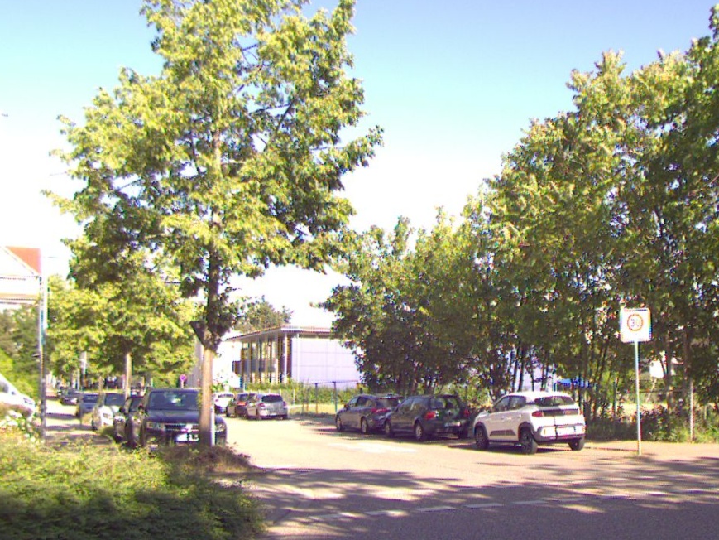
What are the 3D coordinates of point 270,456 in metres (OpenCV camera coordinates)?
(-1.92, 3.92, 17.65)

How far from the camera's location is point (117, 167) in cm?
1421

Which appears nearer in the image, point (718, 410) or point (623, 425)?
point (718, 410)

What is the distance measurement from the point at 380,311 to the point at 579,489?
84.6 ft

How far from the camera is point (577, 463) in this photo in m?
14.9

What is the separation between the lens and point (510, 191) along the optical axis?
22.4 m

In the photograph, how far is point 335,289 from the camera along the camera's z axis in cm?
3843

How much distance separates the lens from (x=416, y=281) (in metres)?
35.3

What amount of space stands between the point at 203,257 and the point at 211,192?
159 cm

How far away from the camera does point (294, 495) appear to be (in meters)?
11.0

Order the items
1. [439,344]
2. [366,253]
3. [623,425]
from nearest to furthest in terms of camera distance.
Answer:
[623,425], [439,344], [366,253]

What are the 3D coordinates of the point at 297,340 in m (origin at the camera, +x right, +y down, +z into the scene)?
(-5.85, 6.47, 77.79)

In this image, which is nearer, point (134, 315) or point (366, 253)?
point (134, 315)

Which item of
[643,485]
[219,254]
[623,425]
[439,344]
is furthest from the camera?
[439,344]

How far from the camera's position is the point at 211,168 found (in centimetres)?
1459

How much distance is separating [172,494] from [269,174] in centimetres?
873

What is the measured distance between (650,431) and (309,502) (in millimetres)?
13448

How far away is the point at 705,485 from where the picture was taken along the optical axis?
11.3 metres

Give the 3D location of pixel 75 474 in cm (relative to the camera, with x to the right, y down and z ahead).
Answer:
(-244, 171, 706)

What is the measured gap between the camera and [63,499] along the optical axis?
6.76 meters

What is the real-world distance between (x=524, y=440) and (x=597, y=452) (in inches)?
112

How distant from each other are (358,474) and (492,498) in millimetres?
3664

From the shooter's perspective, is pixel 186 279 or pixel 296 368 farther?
pixel 296 368
